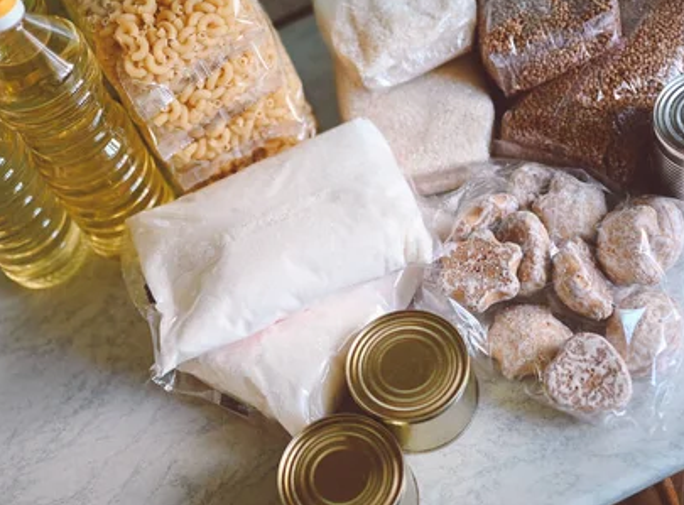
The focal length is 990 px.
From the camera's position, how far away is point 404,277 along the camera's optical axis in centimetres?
104

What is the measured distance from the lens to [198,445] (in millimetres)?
1048

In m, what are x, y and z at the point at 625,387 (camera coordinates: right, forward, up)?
(0.27, 0.93, -0.13)

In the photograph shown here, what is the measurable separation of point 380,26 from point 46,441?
1.93 feet

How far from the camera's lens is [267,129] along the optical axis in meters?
1.10

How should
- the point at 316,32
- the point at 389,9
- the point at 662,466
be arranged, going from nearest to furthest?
the point at 662,466 < the point at 389,9 < the point at 316,32

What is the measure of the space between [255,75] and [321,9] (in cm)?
17

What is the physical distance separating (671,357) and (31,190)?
0.72 m

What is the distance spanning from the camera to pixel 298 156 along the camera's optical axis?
1.04m

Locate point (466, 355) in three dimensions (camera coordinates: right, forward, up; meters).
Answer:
(0.12, 0.95, -0.10)

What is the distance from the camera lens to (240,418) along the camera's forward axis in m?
1.05

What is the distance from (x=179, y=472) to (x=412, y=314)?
29 cm

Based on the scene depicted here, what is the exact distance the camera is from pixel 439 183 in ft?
3.69

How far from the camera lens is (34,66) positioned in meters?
1.00

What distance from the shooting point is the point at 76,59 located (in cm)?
103

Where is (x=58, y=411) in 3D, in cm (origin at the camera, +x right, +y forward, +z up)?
(-31, 110, -18)

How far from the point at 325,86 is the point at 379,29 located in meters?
0.19

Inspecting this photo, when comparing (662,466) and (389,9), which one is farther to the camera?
(389,9)

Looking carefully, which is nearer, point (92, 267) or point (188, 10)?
point (188, 10)

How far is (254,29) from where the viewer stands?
1034 millimetres

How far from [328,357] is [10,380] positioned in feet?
1.31

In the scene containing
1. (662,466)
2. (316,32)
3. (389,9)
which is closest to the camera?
(662,466)
